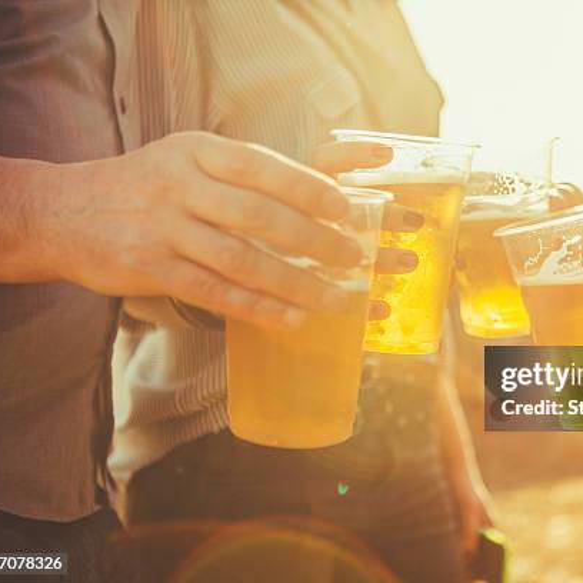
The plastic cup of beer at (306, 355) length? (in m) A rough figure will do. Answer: Around 0.15 m.
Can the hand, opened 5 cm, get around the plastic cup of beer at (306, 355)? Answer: No.
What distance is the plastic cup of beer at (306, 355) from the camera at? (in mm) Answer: Around 689 mm.
